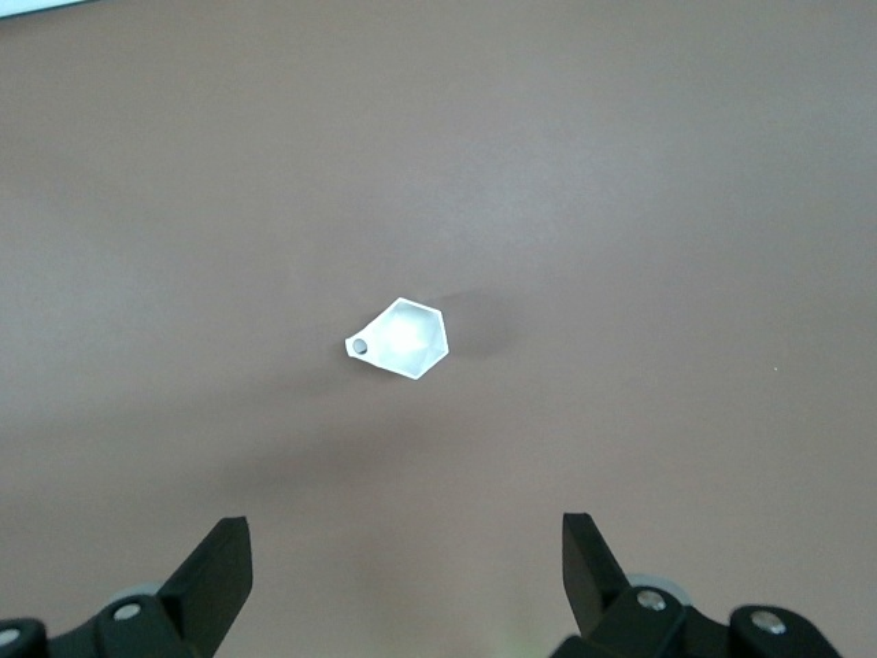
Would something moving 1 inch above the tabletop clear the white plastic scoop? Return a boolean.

false

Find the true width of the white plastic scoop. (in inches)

3.8 inches

